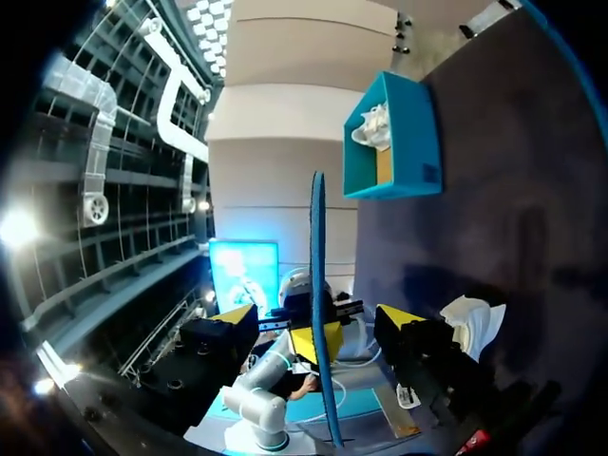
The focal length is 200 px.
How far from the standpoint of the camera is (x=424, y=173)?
1.241 feet

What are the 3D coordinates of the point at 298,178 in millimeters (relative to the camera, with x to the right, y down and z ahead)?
(-171, -515, 1794)

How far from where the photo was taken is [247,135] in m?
1.461

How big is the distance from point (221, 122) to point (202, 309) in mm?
6684

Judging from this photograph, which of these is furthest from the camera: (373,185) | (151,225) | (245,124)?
(151,225)

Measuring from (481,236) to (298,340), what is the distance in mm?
357

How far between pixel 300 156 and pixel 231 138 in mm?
632

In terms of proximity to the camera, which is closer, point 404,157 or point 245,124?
point 404,157

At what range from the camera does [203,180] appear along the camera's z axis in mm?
5845

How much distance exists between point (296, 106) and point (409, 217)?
1612mm

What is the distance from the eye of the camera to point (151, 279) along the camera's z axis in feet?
12.268

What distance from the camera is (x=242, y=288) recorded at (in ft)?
5.810

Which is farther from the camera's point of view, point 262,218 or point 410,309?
point 262,218

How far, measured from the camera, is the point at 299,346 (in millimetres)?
164

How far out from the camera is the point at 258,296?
5.968ft

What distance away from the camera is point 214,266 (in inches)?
65.37

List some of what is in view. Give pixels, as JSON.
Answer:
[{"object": "thin insole", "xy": [317, 247]}]

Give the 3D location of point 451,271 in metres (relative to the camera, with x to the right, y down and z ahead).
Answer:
(0.294, 0.082, 0.361)
